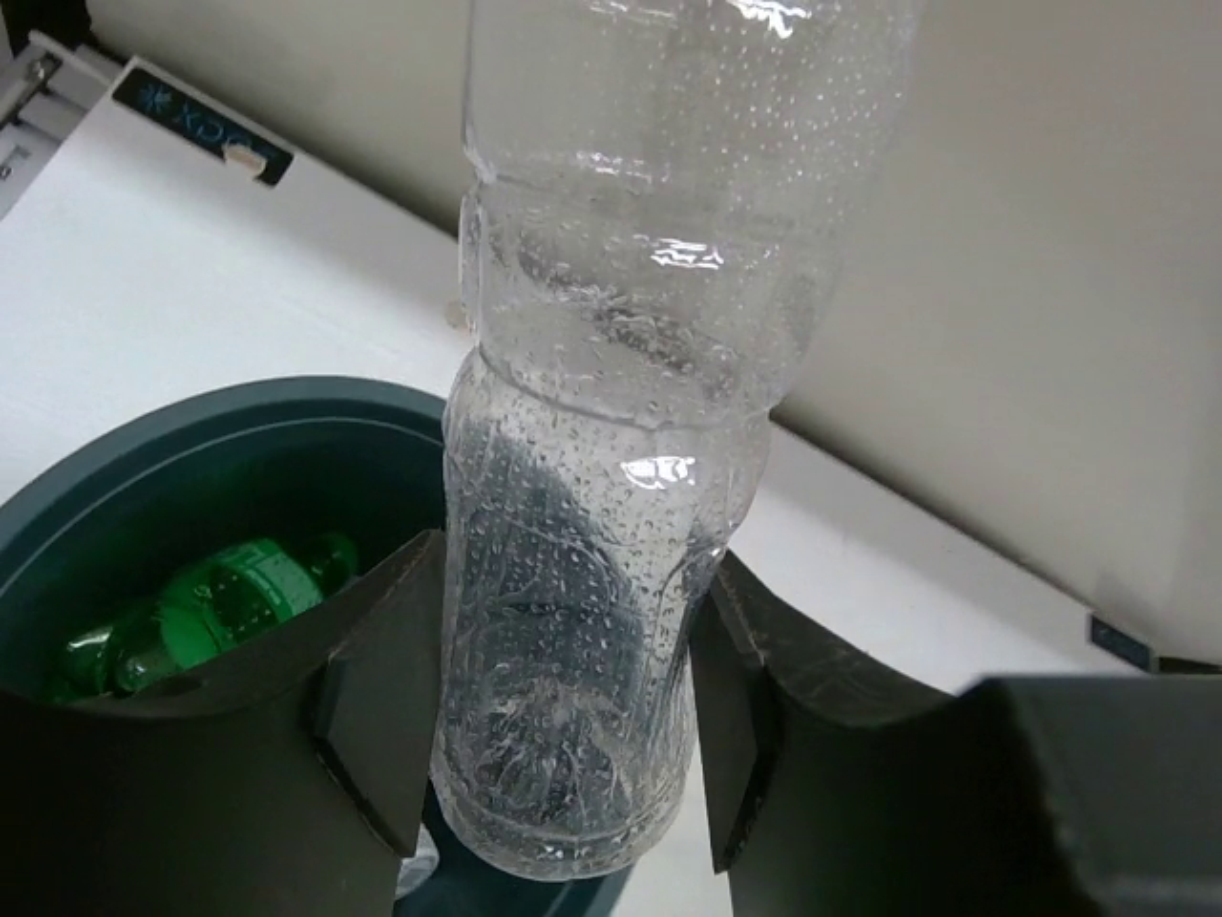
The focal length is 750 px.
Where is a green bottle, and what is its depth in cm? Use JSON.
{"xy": [231, 597], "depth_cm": 31.1}
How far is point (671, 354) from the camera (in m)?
0.124
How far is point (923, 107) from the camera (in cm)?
35.5
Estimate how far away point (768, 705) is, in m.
0.074
